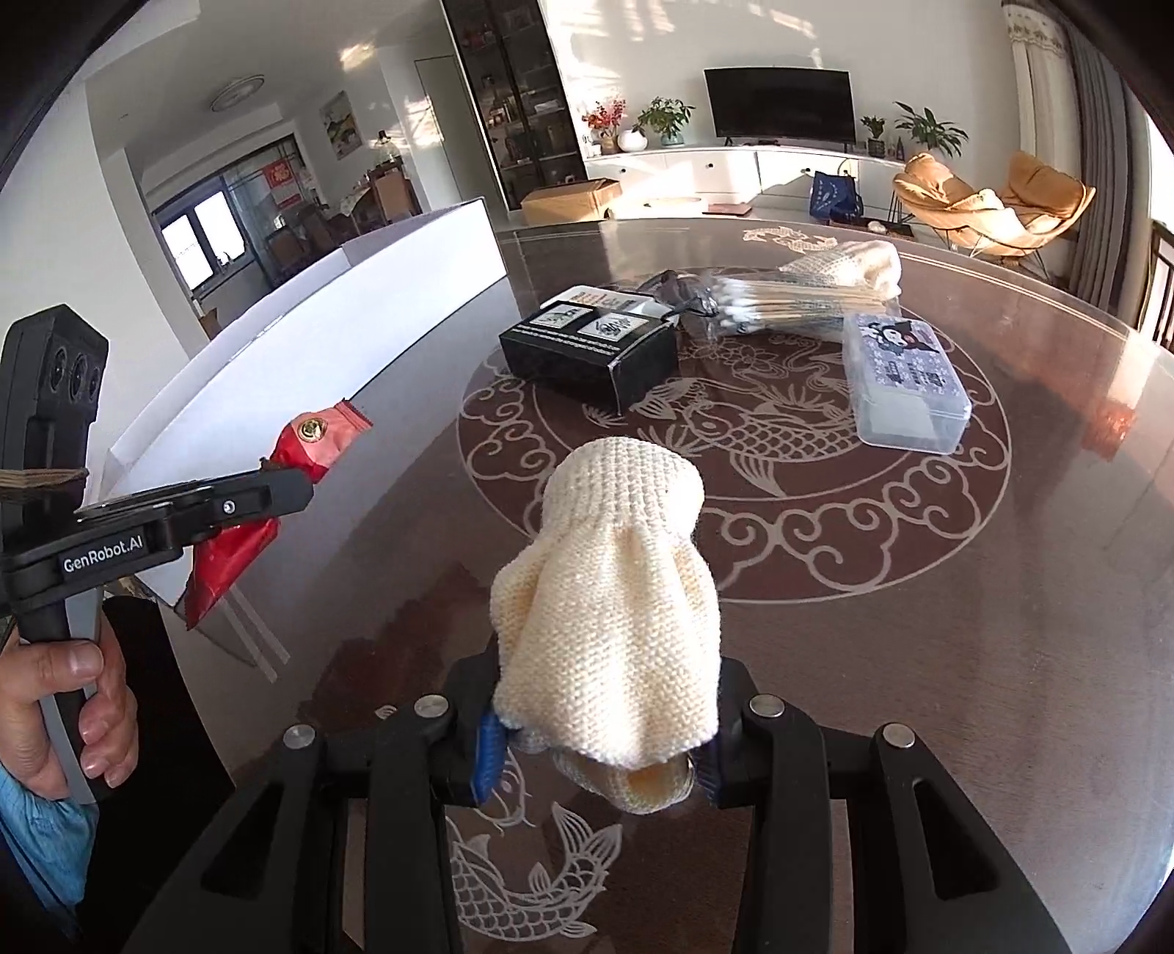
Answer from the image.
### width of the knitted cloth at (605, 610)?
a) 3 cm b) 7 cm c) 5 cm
c)

